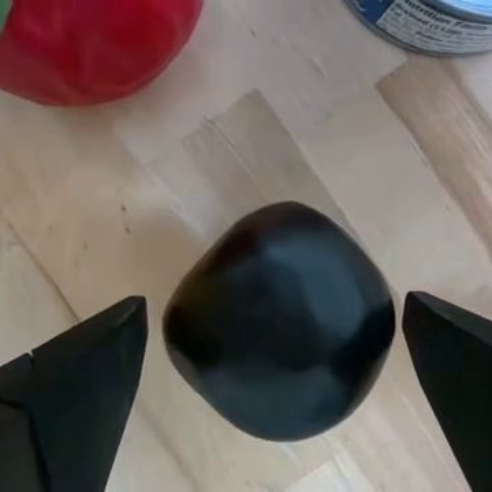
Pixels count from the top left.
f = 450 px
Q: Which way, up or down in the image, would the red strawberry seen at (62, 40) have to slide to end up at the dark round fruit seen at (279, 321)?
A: Down.
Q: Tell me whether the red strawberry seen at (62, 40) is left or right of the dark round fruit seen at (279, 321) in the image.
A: Left.
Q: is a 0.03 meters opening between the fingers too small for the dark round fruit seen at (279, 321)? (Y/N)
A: Y.
